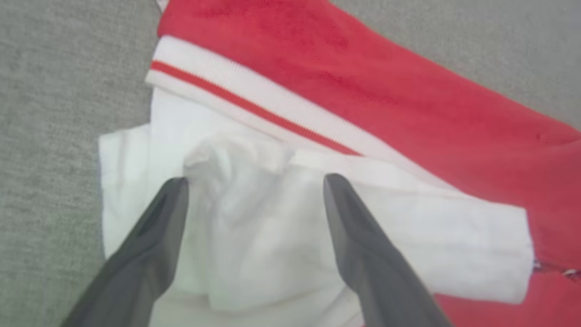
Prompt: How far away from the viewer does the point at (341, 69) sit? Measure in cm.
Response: 15.9 cm

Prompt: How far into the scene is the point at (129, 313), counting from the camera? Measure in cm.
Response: 6.4 cm

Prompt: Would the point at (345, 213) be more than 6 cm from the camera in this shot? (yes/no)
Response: Yes

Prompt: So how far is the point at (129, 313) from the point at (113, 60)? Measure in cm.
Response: 10.2 cm

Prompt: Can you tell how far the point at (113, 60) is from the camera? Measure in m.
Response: 0.129 m

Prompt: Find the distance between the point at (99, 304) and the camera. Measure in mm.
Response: 62 mm

